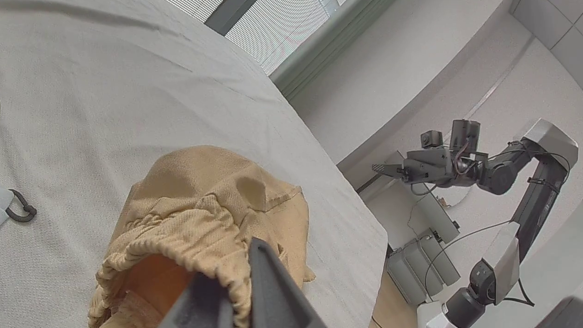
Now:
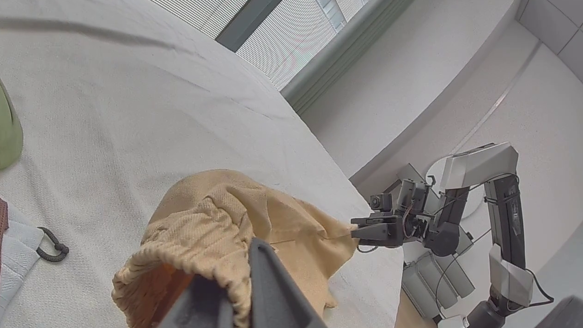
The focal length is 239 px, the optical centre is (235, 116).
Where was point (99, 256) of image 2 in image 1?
[65, 219]
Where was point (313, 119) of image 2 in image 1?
[301, 105]
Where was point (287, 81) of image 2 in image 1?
[276, 66]
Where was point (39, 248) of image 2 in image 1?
[8, 208]
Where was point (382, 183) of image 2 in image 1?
[370, 168]
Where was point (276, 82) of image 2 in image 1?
[266, 66]
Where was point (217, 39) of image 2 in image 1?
[207, 22]
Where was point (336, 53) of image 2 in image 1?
[327, 39]
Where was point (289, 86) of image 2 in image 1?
[278, 70]
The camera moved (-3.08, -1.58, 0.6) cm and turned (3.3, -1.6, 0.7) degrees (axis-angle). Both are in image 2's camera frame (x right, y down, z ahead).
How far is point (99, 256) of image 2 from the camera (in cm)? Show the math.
In image 1: (65, 219)
Lens distortion: too large to triangulate
Depth by eye ~ 17.7 cm
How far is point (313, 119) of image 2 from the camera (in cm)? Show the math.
In image 1: (301, 105)
Lens distortion: small
Without the rotation = (301, 105) rotated by (-3.3, 1.6, -0.7) degrees = (308, 118)
Shift in x = 308 - 313 = -5 px, too small to triangulate
Depth by eye ~ 224.8 cm
